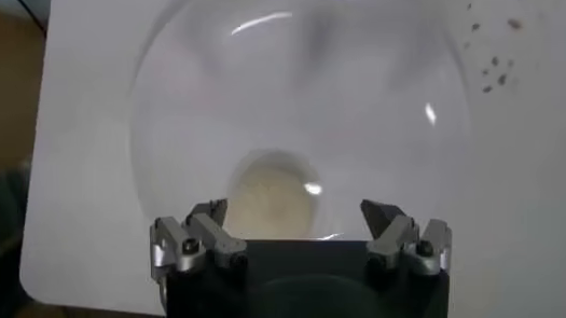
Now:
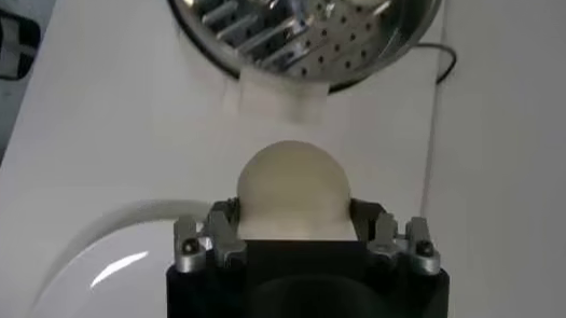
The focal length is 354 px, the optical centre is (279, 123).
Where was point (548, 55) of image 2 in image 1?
out of view
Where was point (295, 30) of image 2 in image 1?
out of view
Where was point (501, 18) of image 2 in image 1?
out of view
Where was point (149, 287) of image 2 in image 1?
[277, 66]
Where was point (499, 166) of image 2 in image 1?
out of view
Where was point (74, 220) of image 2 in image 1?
out of view
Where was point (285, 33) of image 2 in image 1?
out of view
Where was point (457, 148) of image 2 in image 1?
out of view
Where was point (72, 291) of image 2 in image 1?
[180, 64]
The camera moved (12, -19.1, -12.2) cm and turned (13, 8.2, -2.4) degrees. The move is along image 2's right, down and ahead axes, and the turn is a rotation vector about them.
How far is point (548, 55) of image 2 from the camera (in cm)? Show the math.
In image 1: out of view, so can't triangulate
Estimated depth ≈ 64.4 cm
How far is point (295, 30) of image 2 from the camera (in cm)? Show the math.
In image 1: out of view, so can't triangulate
Estimated depth ≈ 39.6 cm
